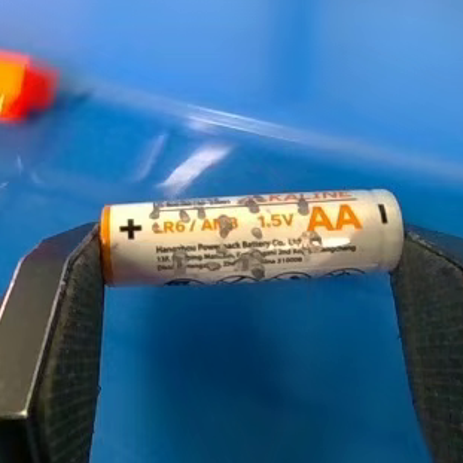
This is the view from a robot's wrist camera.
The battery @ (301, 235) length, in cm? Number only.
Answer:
4.8
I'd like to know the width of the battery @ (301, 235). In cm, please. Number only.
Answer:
1.4
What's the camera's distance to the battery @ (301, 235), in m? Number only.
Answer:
0.094
